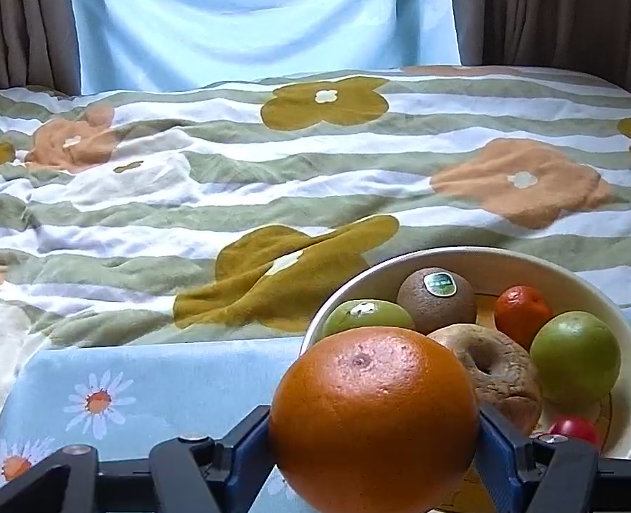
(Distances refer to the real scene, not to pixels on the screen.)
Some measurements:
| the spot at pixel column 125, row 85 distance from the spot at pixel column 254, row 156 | 33.1in |
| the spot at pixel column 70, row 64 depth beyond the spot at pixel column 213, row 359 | 43.2in |
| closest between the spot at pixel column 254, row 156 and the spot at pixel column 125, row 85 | the spot at pixel column 254, row 156 |
